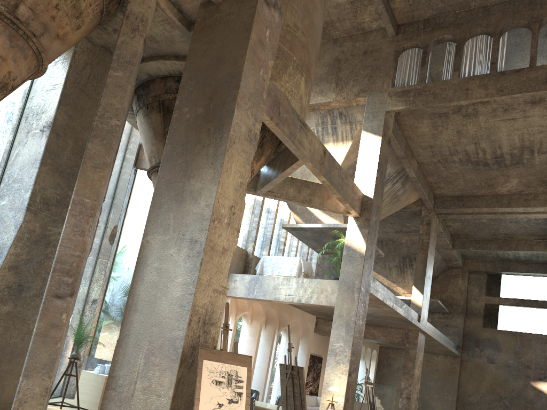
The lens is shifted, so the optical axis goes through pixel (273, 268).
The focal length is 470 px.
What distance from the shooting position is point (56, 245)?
25.7 feet

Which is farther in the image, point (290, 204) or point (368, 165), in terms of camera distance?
point (290, 204)

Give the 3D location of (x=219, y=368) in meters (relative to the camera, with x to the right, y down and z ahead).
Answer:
(-0.60, 1.13, 5.27)

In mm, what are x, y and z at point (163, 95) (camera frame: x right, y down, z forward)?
(-2077, -3262, 8839)

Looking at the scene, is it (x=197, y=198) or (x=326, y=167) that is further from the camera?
(x=326, y=167)

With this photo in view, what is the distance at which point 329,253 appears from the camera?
18.4m

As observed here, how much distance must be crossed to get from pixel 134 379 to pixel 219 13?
512 centimetres

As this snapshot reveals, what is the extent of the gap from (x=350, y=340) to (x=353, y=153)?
6257 millimetres

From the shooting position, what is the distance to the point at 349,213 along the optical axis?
40.3ft

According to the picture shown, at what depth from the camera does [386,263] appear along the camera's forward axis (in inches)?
985

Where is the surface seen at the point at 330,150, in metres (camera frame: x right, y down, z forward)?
(1.79, -3.72, 14.77)

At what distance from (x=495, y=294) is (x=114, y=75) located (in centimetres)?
2460

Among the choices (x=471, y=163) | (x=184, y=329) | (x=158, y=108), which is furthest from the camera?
(x=471, y=163)

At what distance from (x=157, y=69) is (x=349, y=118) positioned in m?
7.10

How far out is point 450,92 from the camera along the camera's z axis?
1208cm

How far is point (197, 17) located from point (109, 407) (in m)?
5.55

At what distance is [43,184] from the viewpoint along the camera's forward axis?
24.8ft

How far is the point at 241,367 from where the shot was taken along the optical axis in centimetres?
544

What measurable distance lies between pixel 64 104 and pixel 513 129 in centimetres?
1203

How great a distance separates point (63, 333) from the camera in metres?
5.63

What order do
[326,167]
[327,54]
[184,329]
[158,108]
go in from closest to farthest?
1. [184,329]
2. [158,108]
3. [326,167]
4. [327,54]

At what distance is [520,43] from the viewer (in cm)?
1603

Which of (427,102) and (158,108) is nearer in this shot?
(158,108)
